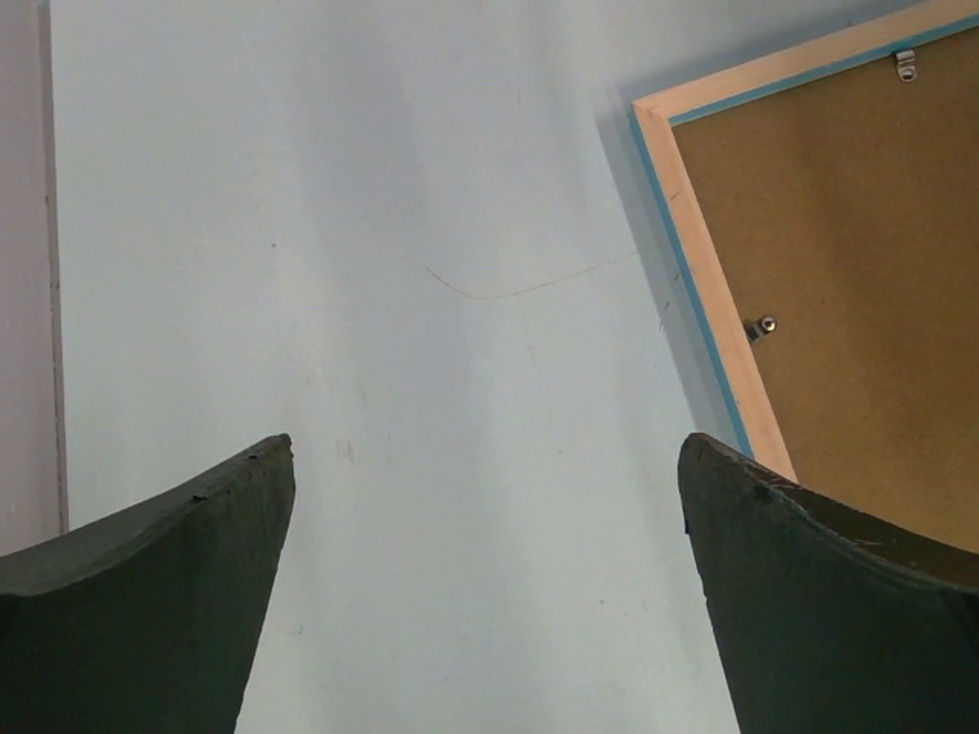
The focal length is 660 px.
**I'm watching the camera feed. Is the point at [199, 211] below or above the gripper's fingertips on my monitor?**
In the photo, the point at [199, 211] is above the gripper's fingertips.

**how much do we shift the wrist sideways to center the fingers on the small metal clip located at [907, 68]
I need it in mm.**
The horizontal offset in the image from the tool tip to the small metal clip located at [907, 68] is 205 millimetres right.

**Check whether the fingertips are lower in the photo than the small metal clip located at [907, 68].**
Yes.

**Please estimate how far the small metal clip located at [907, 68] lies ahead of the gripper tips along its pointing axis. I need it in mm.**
The approach depth from the fingertips to the small metal clip located at [907, 68] is about 234 millimetres.

